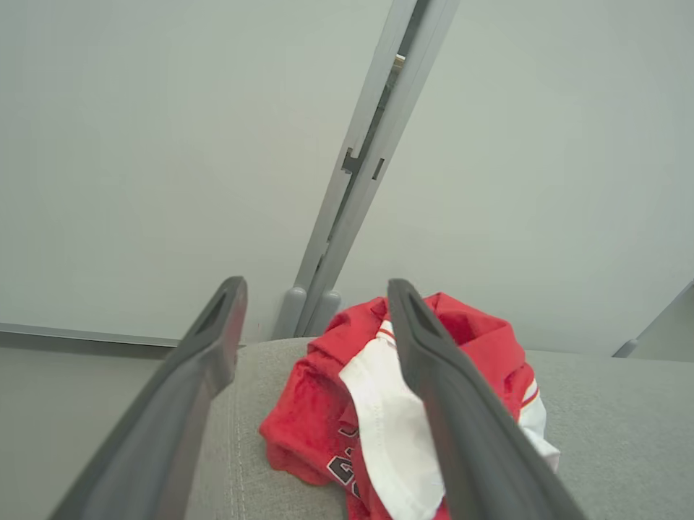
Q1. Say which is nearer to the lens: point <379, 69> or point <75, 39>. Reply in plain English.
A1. It's point <75, 39>.

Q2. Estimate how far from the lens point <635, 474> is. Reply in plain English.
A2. That's 348 millimetres.

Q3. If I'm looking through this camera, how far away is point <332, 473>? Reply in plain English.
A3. It's roughly 231 millimetres from the lens.

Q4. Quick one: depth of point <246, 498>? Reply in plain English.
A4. It's 237 millimetres away.

